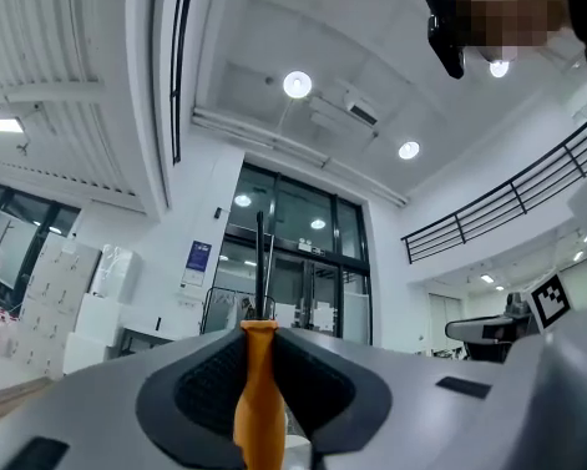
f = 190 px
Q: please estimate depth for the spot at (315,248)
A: ~12.8 ft.
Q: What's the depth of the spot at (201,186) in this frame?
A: ~9.7 ft.
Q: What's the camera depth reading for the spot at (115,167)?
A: ~5.7 ft.
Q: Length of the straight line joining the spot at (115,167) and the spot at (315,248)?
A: ~12.2 ft.
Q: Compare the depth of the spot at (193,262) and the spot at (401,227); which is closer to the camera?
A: The spot at (193,262).
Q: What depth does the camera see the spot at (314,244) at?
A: ~13.5 ft.
